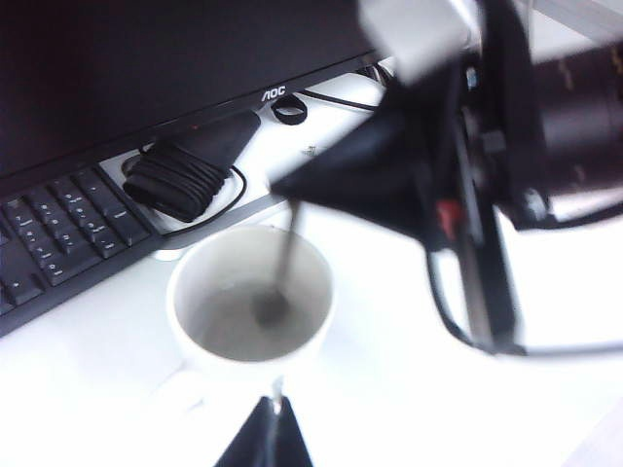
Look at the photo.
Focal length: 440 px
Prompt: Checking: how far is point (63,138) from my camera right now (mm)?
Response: 286

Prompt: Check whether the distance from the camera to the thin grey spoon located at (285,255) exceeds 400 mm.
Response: No

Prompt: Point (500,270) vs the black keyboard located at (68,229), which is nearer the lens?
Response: point (500,270)

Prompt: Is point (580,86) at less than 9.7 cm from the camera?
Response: No

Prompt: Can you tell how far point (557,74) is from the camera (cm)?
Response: 15.5

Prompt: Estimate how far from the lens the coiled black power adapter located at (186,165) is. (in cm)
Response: 39.0

